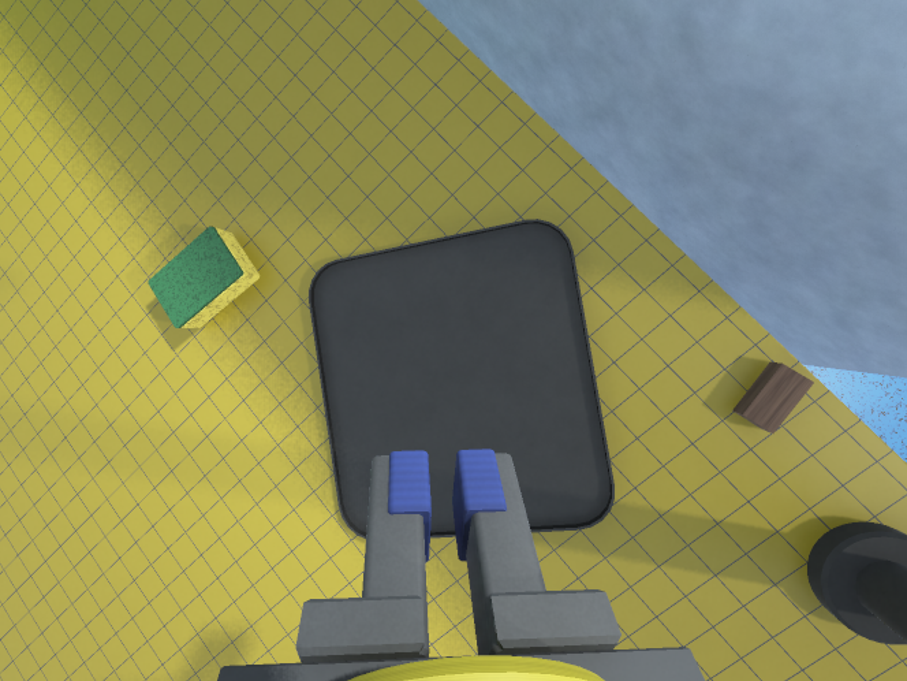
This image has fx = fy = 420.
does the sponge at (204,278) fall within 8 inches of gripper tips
nope

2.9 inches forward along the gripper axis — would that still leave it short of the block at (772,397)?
yep

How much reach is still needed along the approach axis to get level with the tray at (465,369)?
9.8 inches

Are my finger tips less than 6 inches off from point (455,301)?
nope

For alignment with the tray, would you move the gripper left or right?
right

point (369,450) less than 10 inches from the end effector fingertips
nope

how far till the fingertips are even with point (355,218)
14.6 inches

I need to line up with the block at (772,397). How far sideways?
11.8 inches right

